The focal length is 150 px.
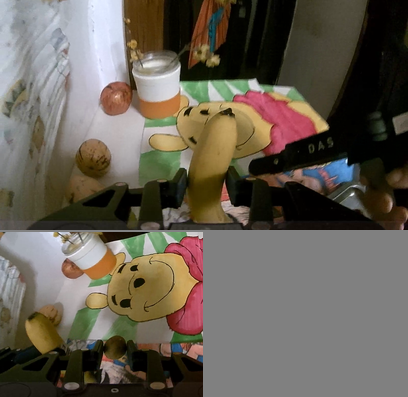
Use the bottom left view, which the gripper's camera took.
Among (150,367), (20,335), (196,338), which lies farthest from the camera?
(20,335)

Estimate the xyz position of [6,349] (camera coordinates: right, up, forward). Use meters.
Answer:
(-0.143, -0.053, 0.182)

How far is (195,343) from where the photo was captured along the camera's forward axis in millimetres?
149

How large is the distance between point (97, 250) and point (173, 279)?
0.157 metres

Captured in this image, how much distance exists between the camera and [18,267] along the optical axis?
307 millimetres

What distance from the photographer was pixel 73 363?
78 millimetres

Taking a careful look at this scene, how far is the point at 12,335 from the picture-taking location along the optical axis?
28.4cm

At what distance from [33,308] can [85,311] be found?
0.150 meters

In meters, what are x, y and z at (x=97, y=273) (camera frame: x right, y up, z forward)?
(-0.008, 0.091, 0.313)

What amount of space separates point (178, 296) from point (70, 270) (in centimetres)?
26.9

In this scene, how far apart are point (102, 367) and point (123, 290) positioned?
147 millimetres

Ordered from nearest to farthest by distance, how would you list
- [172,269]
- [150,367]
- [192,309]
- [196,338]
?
[150,367]
[196,338]
[192,309]
[172,269]

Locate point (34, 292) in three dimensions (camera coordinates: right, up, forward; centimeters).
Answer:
(-17.8, 5.5, 35.1)

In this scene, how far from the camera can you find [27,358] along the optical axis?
16.9cm

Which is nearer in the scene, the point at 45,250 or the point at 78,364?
the point at 78,364

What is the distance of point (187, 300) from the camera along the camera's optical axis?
186 mm

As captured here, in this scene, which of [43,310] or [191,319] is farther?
[43,310]

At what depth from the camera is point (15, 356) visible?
0.167 metres

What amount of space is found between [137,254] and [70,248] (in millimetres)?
144

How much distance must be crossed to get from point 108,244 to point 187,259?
204 mm

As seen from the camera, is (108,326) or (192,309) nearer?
(192,309)

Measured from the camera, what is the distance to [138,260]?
0.286m

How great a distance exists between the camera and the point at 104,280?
32.4cm
